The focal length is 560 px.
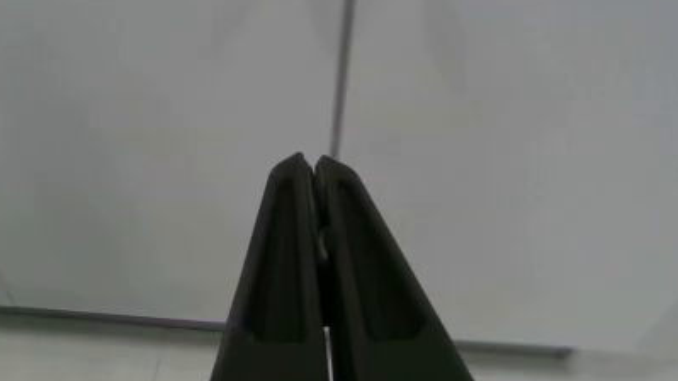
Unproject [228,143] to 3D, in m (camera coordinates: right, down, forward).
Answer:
(-0.097, -0.040, 0.477)

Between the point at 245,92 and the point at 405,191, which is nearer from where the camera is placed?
the point at 245,92

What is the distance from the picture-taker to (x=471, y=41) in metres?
0.402

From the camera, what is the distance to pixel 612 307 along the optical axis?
674 mm

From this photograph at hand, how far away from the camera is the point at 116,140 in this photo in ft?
1.553

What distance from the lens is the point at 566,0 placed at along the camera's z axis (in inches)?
14.93

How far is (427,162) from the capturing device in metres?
0.493

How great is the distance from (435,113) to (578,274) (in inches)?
11.54

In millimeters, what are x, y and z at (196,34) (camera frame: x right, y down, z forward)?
(-105, -113, 394)

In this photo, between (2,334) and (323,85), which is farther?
(2,334)

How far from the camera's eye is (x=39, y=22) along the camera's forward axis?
1.260 feet

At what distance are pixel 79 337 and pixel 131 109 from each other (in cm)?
43.6

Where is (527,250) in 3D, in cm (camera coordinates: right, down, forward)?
(19.1, 6.2, 59.1)

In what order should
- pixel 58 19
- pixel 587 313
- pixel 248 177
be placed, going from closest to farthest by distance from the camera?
pixel 58 19 < pixel 248 177 < pixel 587 313

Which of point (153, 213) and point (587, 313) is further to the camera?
point (587, 313)

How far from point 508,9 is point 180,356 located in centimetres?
59.0

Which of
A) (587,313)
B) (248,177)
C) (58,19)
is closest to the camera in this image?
(58,19)

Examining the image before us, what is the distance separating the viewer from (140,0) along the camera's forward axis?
0.372 meters

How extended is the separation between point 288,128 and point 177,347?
0.422 metres

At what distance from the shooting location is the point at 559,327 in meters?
0.715

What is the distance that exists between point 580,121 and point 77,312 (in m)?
0.672

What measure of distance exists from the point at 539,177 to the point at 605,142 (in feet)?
0.196

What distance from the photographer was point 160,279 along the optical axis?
2.112 ft
